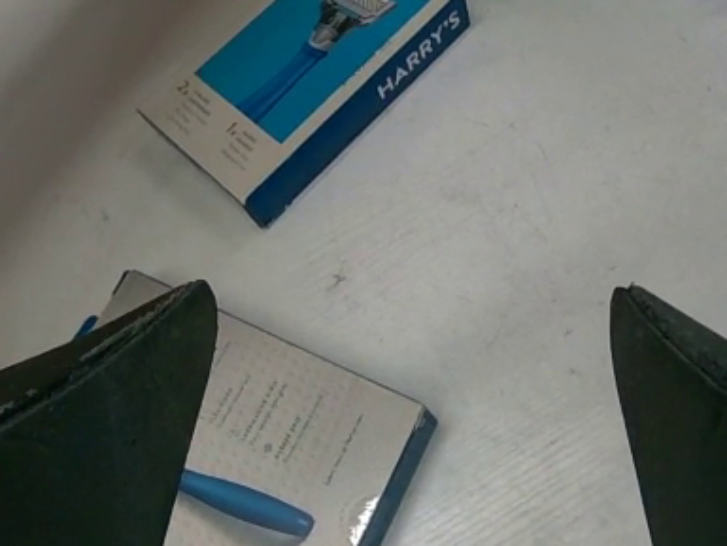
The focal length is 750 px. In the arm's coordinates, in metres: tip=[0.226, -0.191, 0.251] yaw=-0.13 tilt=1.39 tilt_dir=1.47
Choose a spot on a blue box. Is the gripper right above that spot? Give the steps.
Blue box: at (361, 19)
Where the gripper would land: (520, 487)
Gap right in the picture ~ -0.085 m
Gap up in the picture ~ 0.272 m
Picture right, in the arm's axes = (cos(yaw), sin(yaw)) = (cos(-0.13), sin(-0.13)) = (0.992, -0.130)
Picture up, in the arm's axes = (-sin(yaw), cos(yaw)) = (0.130, 0.992)
Move = gap right * picture right + gap up * picture up = -0.085 * (0.992, -0.130) + 0.272 * (0.130, 0.992) = (-0.049, 0.281) m
New position = tip + move = (0.226, -0.191) + (-0.049, 0.281) = (0.177, 0.090) m
Length of the move = sqrt((-0.049)**2 + 0.281**2) = 0.285 m
Lined up (within 0.02 m)? 0.285 >= 0.02, so no
